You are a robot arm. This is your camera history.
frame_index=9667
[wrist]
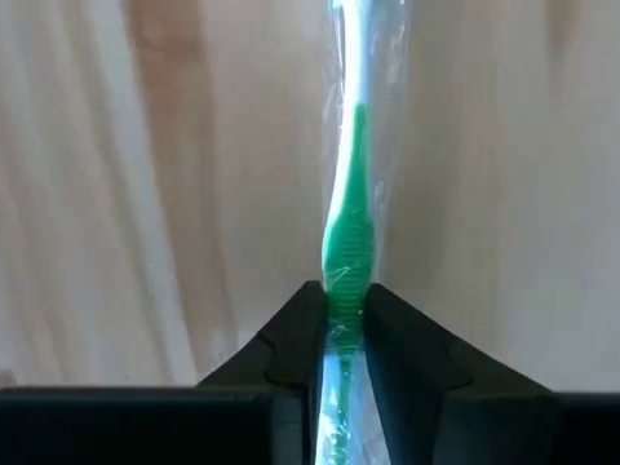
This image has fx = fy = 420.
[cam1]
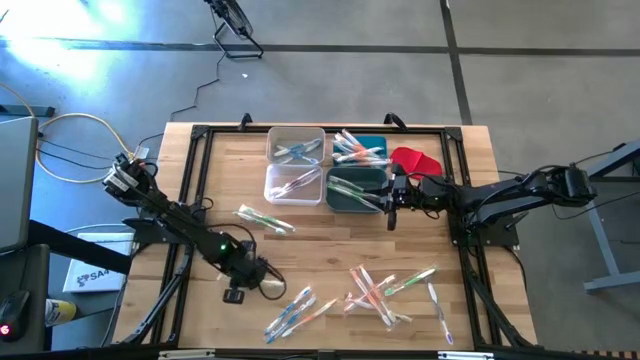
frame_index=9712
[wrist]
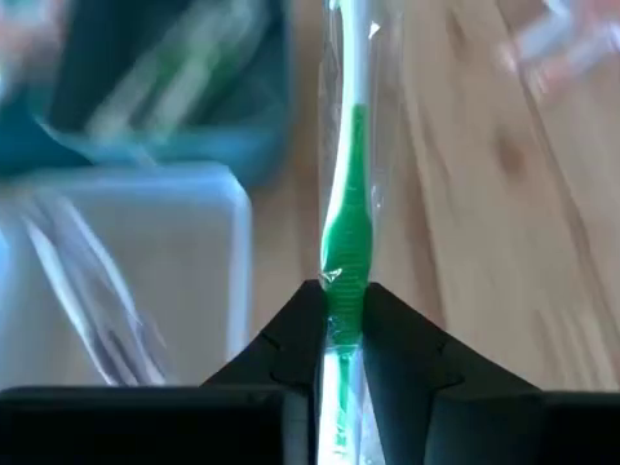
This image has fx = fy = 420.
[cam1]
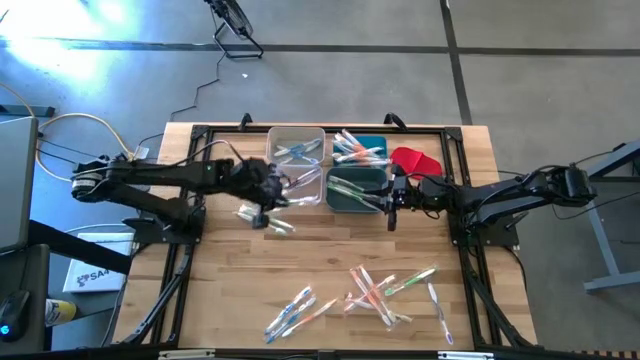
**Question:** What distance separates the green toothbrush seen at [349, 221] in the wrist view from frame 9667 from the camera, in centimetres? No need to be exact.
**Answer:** 10

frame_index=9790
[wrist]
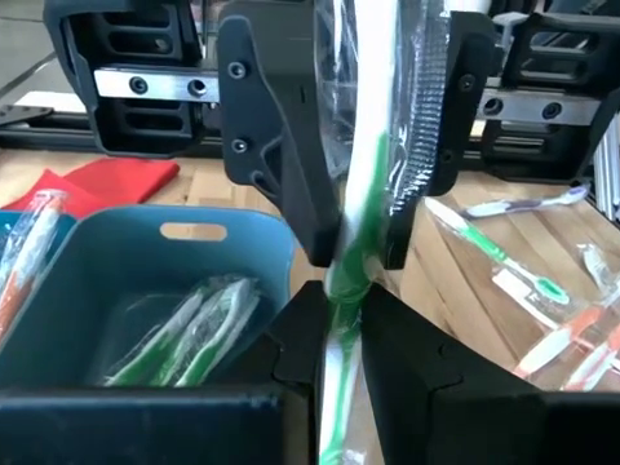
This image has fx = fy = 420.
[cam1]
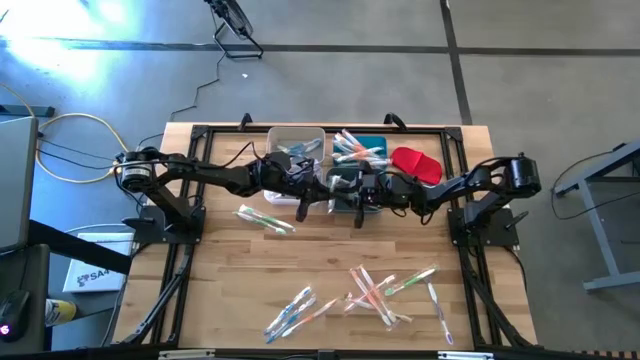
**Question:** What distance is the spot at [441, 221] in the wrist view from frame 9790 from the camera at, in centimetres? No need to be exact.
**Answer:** 46

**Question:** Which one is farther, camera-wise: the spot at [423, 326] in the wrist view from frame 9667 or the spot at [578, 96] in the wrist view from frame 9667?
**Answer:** spot at [578, 96] in the wrist view from frame 9667

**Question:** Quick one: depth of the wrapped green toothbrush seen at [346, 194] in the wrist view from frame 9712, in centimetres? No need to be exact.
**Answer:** 10

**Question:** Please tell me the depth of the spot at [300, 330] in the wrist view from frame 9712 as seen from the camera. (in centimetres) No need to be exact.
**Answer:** 8

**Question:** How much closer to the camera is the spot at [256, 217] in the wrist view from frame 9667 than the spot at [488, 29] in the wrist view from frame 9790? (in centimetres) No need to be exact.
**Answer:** 2

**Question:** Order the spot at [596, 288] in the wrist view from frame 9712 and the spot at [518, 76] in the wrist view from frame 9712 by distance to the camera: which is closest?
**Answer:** spot at [596, 288] in the wrist view from frame 9712

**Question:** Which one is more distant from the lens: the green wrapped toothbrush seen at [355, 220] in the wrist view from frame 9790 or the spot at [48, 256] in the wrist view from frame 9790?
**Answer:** spot at [48, 256] in the wrist view from frame 9790

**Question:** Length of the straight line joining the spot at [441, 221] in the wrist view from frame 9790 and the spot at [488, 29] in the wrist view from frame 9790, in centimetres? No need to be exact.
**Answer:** 35

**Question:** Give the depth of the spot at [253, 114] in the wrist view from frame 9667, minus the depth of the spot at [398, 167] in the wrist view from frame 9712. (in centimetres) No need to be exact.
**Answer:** -20

